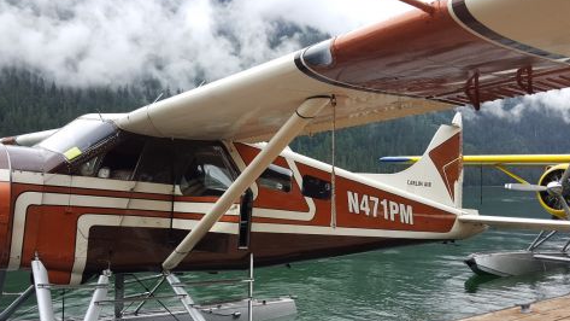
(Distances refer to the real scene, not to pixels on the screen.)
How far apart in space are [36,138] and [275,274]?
7.85 meters

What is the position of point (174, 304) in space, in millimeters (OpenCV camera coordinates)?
(-1809, 2349, 9415)

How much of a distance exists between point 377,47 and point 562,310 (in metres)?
4.15

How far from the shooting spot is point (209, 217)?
466cm

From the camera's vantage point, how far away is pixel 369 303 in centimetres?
1022

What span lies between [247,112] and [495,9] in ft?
8.26

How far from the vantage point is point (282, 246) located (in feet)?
19.6

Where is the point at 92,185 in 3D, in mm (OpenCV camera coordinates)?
(-1612, 206, 4838)

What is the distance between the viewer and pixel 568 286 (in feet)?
38.5

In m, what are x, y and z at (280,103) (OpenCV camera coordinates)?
(-0.04, -0.43, 4.37)

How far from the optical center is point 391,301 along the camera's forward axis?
415 inches

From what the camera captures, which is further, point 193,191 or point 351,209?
point 351,209

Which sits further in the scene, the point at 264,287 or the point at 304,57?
the point at 264,287

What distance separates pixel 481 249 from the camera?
20045mm

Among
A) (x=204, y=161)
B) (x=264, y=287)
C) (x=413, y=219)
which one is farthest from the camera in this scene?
(x=264, y=287)

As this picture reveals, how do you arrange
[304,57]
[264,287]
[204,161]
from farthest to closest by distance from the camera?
[264,287], [204,161], [304,57]

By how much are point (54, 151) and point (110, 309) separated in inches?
148

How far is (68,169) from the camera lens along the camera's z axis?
4.71m

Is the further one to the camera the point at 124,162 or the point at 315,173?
the point at 315,173

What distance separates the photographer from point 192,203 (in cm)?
531

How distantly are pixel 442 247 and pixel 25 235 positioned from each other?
17218 mm

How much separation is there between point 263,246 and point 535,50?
11.6ft

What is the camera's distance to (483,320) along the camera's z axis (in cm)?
543
